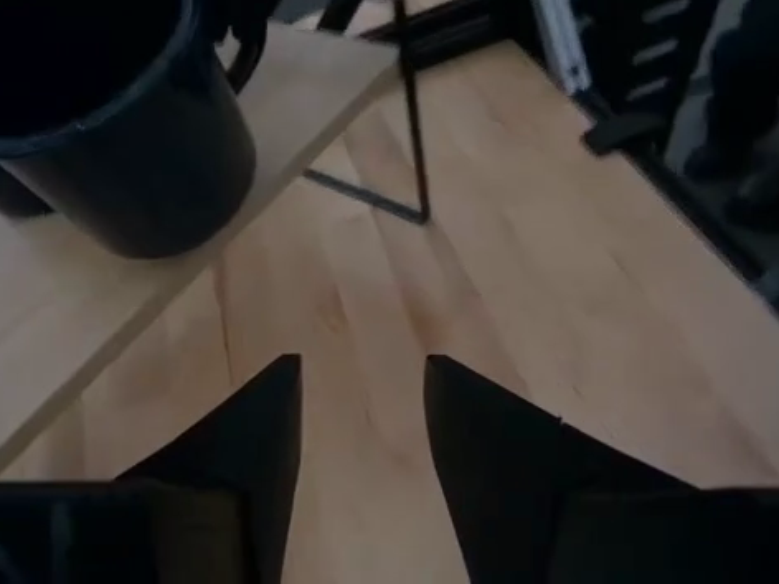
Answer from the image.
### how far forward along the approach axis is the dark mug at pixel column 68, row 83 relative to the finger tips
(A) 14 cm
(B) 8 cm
A

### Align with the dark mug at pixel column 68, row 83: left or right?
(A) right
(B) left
B

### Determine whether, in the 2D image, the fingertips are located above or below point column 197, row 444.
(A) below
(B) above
B

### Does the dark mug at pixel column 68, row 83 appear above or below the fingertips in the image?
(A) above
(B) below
A

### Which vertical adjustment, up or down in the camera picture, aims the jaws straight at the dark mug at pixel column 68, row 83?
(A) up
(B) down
A

